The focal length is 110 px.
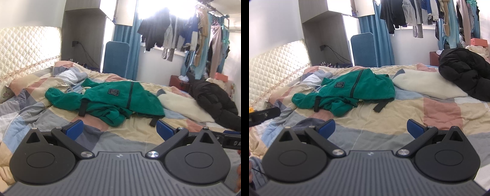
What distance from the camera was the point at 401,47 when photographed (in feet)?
7.601

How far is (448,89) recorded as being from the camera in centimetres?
49.0

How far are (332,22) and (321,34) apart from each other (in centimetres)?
28.6

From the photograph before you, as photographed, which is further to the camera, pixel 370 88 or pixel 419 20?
pixel 419 20

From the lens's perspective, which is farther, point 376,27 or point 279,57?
point 376,27

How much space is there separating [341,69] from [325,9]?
31.88 inches

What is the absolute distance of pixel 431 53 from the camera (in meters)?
2.098

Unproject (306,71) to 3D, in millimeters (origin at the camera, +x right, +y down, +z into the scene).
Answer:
(-685, -247, 1040)

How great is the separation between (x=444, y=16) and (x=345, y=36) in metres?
1.507

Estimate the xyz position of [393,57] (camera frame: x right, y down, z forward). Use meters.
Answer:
(0.492, -0.835, 2.374)

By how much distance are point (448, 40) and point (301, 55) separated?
209.9 centimetres

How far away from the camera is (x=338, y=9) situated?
1.200 m

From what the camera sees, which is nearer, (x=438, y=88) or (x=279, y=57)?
(x=438, y=88)

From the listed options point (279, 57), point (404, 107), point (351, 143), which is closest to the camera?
point (351, 143)

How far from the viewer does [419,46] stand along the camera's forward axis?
221.9 centimetres

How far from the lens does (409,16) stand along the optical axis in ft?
4.488

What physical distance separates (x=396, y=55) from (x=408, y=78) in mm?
1964

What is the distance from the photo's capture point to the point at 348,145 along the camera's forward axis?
0.383m

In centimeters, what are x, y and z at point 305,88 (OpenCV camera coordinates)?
(-52.6, -5.3, 78.4)

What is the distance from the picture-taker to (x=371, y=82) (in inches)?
24.86

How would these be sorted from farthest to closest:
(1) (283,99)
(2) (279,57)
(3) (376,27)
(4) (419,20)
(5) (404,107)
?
(3) (376,27), (4) (419,20), (2) (279,57), (1) (283,99), (5) (404,107)

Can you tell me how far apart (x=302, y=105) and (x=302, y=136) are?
722mm

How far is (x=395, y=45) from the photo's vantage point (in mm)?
2316
